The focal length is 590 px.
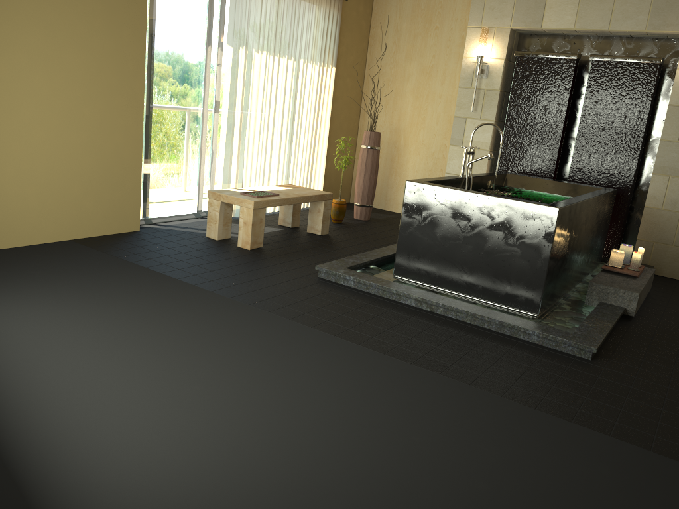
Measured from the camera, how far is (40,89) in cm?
400

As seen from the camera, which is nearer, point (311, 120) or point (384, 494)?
point (384, 494)

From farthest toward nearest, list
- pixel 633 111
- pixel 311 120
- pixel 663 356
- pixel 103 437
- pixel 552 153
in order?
pixel 311 120 > pixel 552 153 > pixel 633 111 > pixel 663 356 > pixel 103 437

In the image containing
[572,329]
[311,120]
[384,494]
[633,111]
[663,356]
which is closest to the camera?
[384,494]

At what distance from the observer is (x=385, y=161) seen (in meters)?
7.29

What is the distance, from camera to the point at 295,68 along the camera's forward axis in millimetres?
6122

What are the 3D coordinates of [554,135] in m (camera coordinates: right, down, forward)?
(2.14, -1.10, 5.85)

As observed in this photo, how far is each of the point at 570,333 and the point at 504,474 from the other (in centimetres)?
154

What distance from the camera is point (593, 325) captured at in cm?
360

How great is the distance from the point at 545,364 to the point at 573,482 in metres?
1.08

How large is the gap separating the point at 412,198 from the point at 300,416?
218cm

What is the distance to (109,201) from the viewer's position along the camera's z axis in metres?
4.65

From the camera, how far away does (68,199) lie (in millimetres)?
4353

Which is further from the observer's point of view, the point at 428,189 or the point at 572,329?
the point at 428,189

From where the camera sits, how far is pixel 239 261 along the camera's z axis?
14.4 ft

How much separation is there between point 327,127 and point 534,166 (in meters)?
2.34

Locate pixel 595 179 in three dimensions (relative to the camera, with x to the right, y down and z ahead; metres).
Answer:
(2.48, -0.64, 5.69)

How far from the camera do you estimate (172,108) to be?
517 centimetres

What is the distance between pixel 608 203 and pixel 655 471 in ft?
10.9

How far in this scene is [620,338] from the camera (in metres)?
3.66

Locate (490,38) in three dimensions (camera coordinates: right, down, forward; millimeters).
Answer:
(1554, -2131, 6056)

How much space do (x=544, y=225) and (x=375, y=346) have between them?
1.39 meters

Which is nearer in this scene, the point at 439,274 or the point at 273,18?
the point at 439,274
